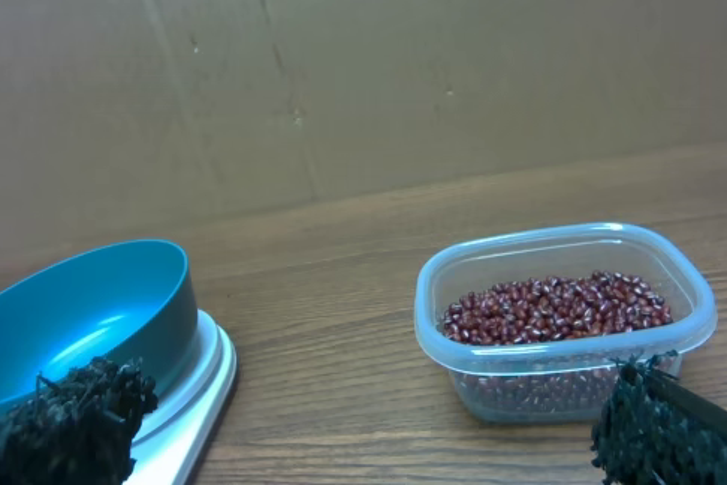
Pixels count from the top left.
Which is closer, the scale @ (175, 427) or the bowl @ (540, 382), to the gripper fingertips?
The bowl

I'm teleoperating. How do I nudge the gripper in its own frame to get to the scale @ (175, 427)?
132 mm left / 184 mm down / 153 mm forward

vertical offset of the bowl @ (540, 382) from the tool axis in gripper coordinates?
113 mm down

